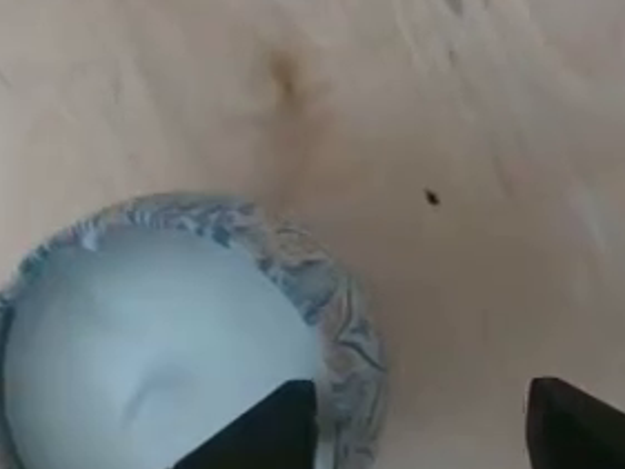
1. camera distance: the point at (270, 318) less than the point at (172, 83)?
yes
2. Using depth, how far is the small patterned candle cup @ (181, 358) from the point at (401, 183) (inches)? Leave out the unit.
1.9
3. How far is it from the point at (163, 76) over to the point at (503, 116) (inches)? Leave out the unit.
2.4
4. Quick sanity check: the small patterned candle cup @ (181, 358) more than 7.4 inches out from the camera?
no
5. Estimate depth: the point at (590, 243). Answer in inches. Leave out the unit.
4.7
